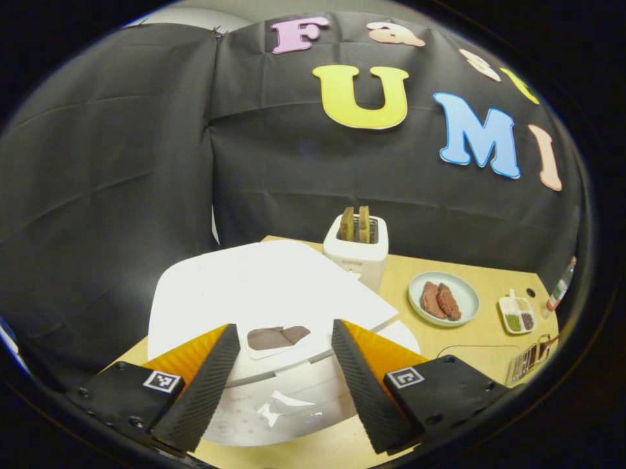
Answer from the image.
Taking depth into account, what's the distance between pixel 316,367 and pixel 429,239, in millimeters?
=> around 689 millimeters
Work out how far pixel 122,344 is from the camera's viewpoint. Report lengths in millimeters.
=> around 477 millimeters
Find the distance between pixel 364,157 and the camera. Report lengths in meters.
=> around 0.641 meters
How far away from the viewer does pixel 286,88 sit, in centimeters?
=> around 60.3 centimeters
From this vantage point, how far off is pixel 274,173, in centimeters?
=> around 75.2 centimeters
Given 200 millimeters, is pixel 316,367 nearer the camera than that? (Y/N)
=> Y
